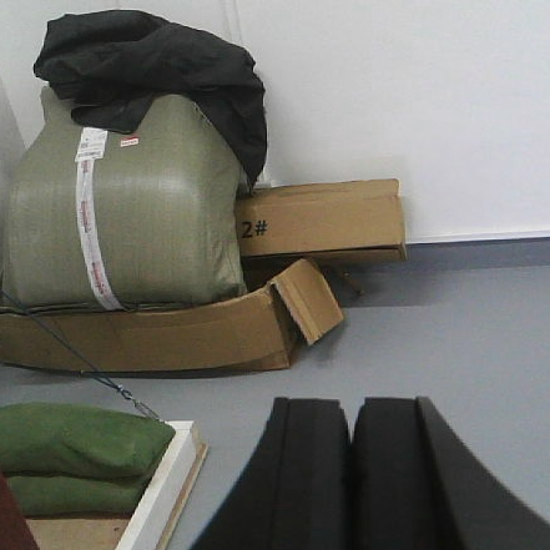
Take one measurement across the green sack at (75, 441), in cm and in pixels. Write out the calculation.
Real span ≈ 15.3 cm
Opposite edges: (74, 475), (78, 404)
Span in the image = √((78 - 74)² + (475 - 404)²) = 71 px
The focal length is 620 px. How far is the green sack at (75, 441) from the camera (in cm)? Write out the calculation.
Depth = focal length · real span / span in the image = 620 · 15.3 / 71 = 133.6 cm
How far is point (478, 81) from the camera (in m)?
1.836
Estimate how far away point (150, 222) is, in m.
1.548
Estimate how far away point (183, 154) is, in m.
1.611
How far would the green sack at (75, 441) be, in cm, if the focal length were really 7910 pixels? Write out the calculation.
Depth = focal length · real span / span in the image = 7910 · 15.3 / 71 = 1704.5 cm
